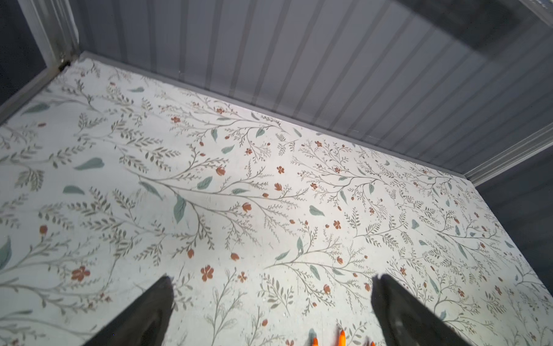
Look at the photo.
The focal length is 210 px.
Q1. Out of pixel (x=473, y=214) and pixel (x=37, y=255), which is closer in?
A1. Pixel (x=37, y=255).

Q2. What's the camera depth reading for pixel (x=268, y=289)?
A2. About 27.3 cm.

Q3. Nearer to camera: pixel (x=99, y=261), or pixel (x=48, y=10)?
A3. Pixel (x=99, y=261).

Q4. What distance separates pixel (x=164, y=58) from the camera?
A4. About 42.2 cm.

